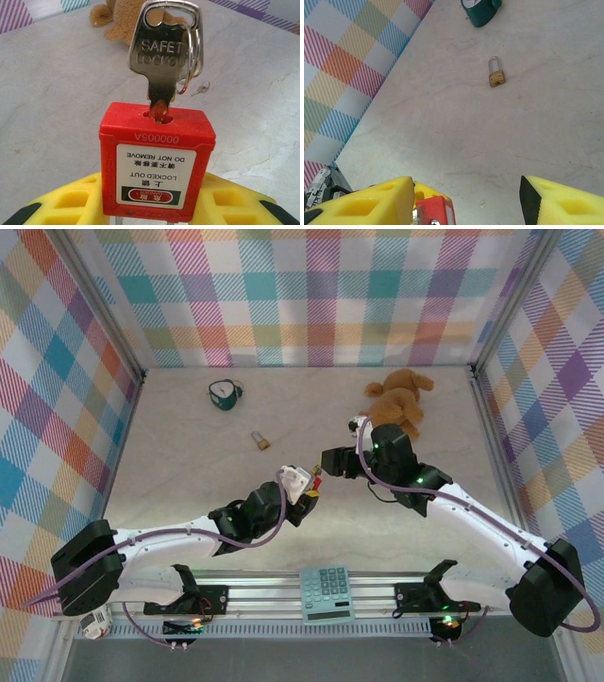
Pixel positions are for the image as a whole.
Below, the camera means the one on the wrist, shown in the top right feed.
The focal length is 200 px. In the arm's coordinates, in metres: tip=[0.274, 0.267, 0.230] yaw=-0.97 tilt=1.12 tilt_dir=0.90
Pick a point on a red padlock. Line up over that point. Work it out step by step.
Red padlock: at (434, 215)
Going straight down, the gripper lands at: (558, 219)
Gap right in the picture ≈ -0.048 m
Gap up in the picture ≈ -0.007 m
Picture right, in the arm's axes = (cos(yaw), sin(yaw)) = (cos(-0.97), sin(-0.97)) = (0.565, -0.825)
Picture up, in the arm's axes = (-sin(yaw), cos(yaw)) = (0.825, 0.565)
Move = gap right * picture right + gap up * picture up = -0.048 * (0.565, -0.825) + (-0.007) * (0.825, 0.565) = (-0.033, 0.036) m
Goal = tip + move = (0.274, 0.267) + (-0.033, 0.036) = (0.241, 0.303) m
Distance to move = sqrt((-0.033)^2 + 0.036^2) = 0.049 m
Lined up before moving (within 0.02 m)? 0.049 >= 0.02, so no
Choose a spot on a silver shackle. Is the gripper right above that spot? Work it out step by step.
Silver shackle: at (490, 66)
Going straight down, the gripper lands at: (558, 219)
Gap right in the picture ≈ -0.065 m
Gap up in the picture ≈ 0.288 m
Picture right, in the arm's axes = (cos(yaw), sin(yaw)) = (cos(-0.97), sin(-0.97)) = (0.565, -0.825)
Picture up, in the arm's axes = (-sin(yaw), cos(yaw)) = (0.825, 0.565)
Move = gap right * picture right + gap up * picture up = -0.065 * (0.565, -0.825) + 0.288 * (0.825, 0.565) = (0.201, 0.216) m
Goal = tip + move = (0.274, 0.267) + (0.201, 0.216) = (0.475, 0.483) m
Distance to move = sqrt(0.201^2 + 0.216^2) = 0.295 m
Lined up (within 0.02 m)? 0.295 >= 0.02, so no
